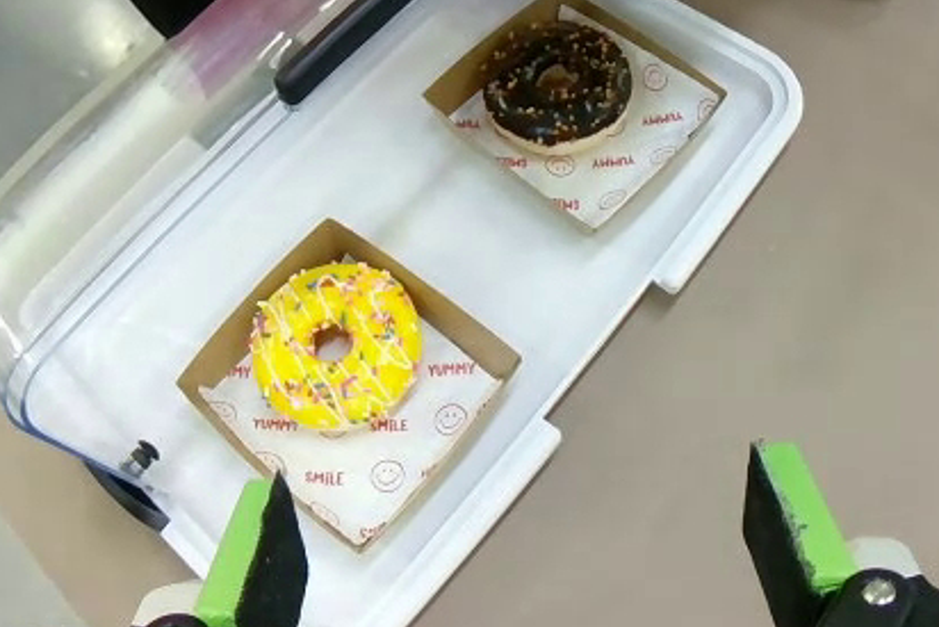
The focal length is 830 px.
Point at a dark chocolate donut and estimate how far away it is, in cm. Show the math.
Pixel: (557, 78)
Opposite edges: (486, 84), (630, 84)
Span in pixels = 630 - 486 = 144 px
True span ≈ 8.9 cm
Depth = focal length × true span / span in pixels = 830 × 8.9 / 144 = 51.3 cm
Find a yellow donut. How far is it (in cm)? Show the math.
Pixel: (354, 299)
Opposite edges: (254, 346), (420, 346)
Span in pixels = 420 - 254 = 166 px
True span ≈ 9.0 cm
Depth = focal length × true span / span in pixels = 830 × 9.0 / 166 = 45.0 cm
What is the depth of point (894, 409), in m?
0.425
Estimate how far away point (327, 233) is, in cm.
46.1
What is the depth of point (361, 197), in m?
0.505
